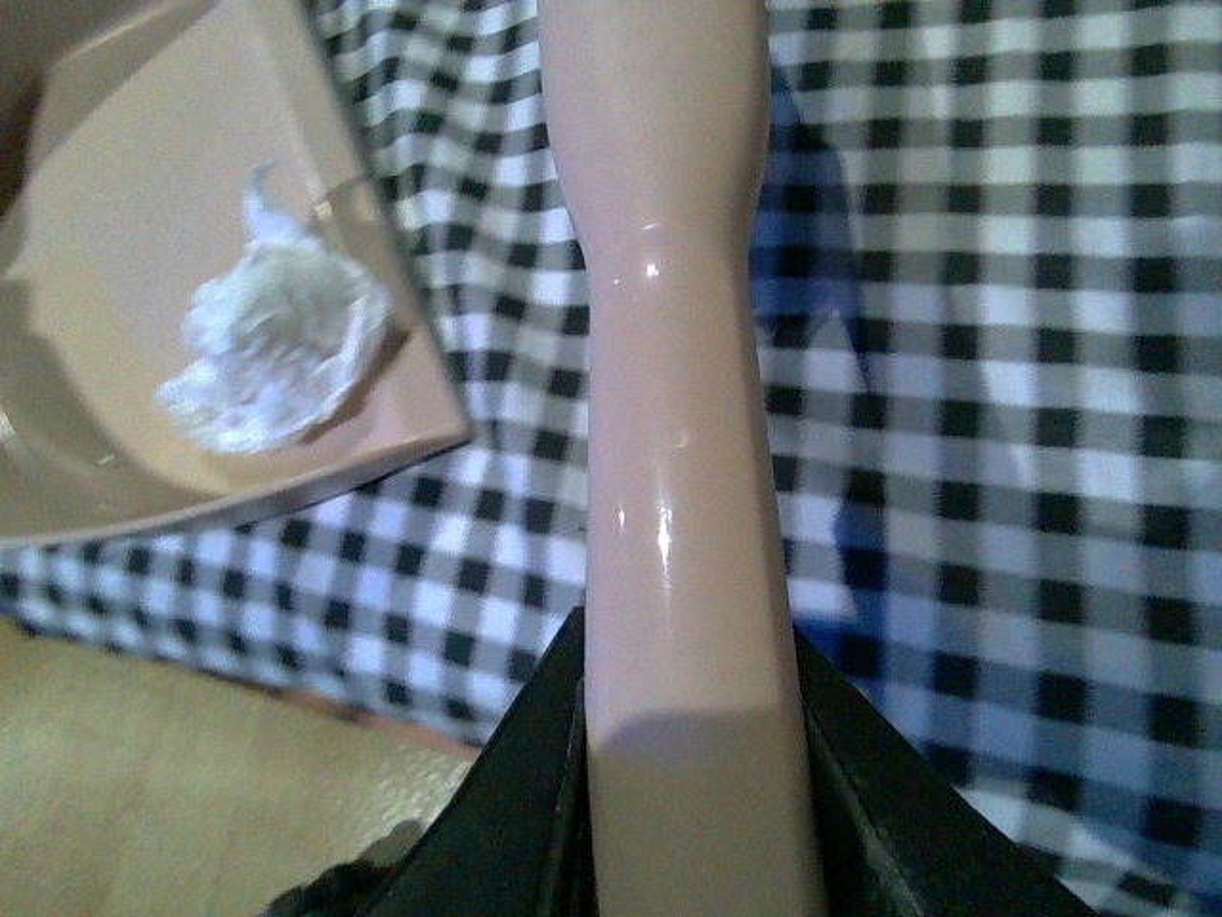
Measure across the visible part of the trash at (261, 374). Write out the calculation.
Physical size: about 6.9 cm
Endpoints: (223, 453), (326, 244)
Size in pixels = sqrt((326 - 223)^2 + (453 - 244)^2) = 233 px
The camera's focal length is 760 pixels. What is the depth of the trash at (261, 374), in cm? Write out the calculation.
Depth = focal length * physical size / size in pixels = 760 * 6.9 / 233 = 22.5 cm
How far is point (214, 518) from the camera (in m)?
0.210
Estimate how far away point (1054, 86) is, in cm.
20.5
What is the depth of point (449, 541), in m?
0.204
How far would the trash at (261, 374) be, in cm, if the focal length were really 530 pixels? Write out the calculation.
Depth = focal length * physical size / size in pixels = 530 * 6.9 / 233 = 15.7 cm
